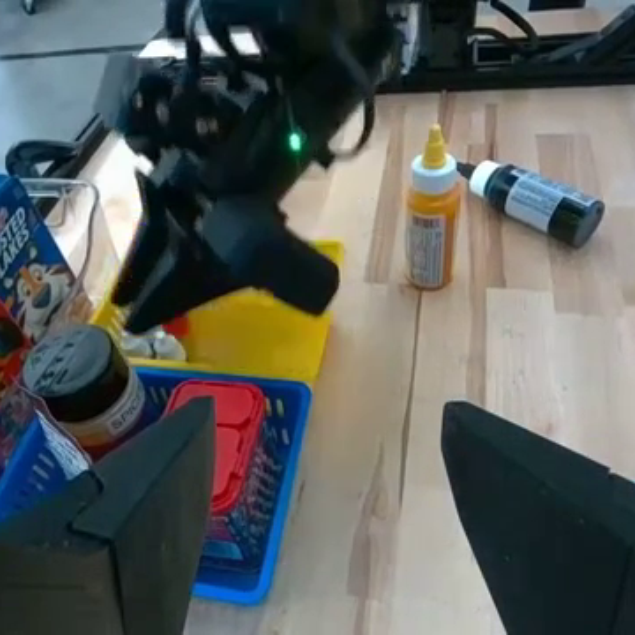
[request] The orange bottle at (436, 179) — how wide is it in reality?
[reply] The orange bottle at (436, 179) has a width of 1.3in.
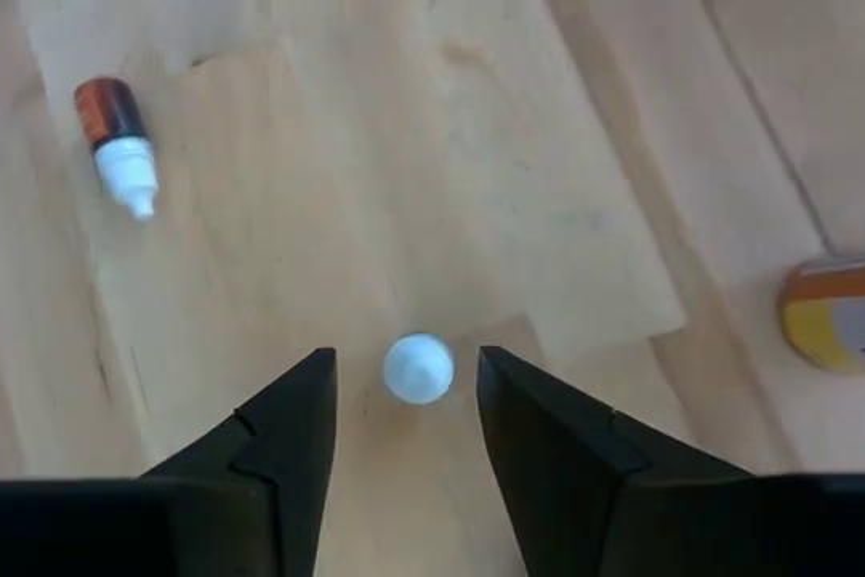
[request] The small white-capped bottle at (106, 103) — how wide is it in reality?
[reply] The small white-capped bottle at (106, 103) has a width of 0.7in.
